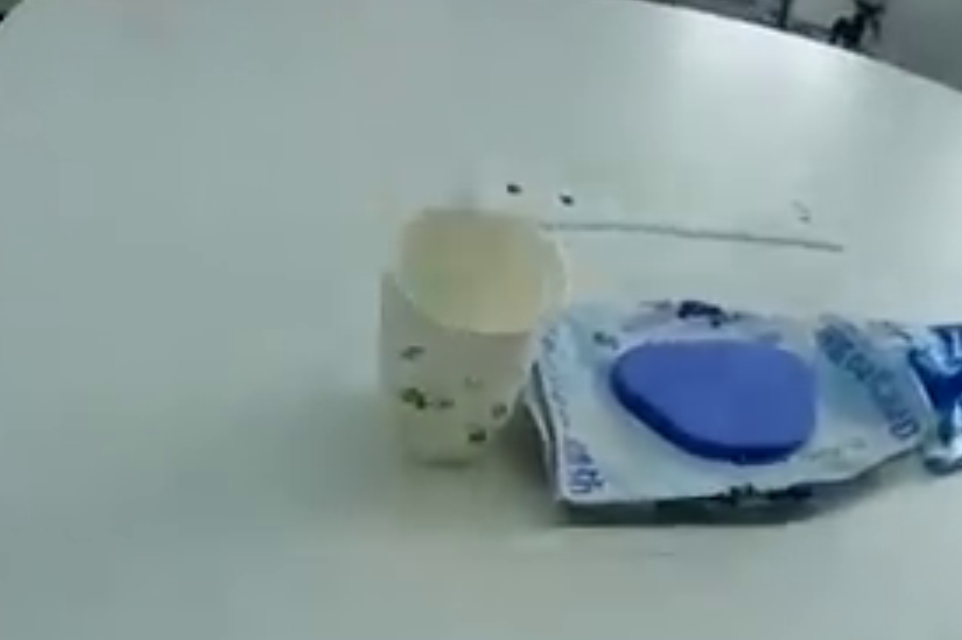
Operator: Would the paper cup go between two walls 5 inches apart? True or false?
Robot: True
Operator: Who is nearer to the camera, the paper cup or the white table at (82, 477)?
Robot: The paper cup
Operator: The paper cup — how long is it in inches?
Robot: 3.9 inches
